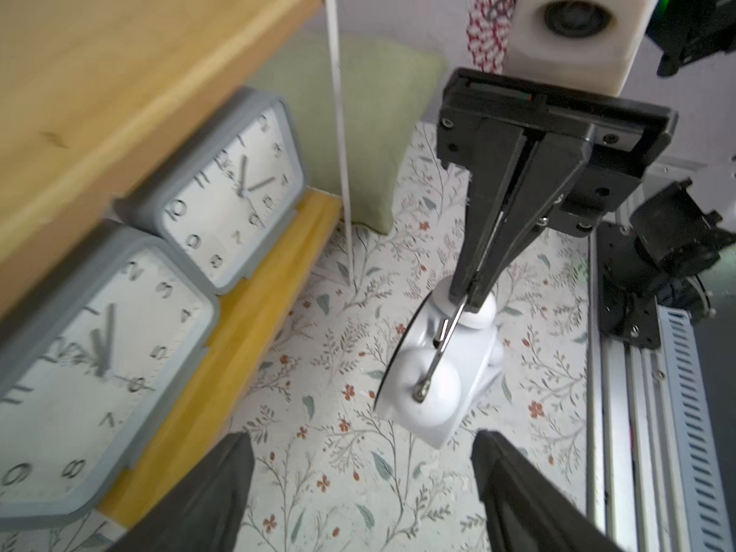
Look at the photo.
Query: what's the real distance the point at column 426, row 62 to the point at column 447, row 367
Result: 52.2 cm
Query: Along the viewing direction, how far away is the point at column 447, row 367?
Result: 15.0 cm
Query: Can you tell me which is farther away, the point at column 720, row 472 or the point at column 589, row 251?
Result: the point at column 589, row 251
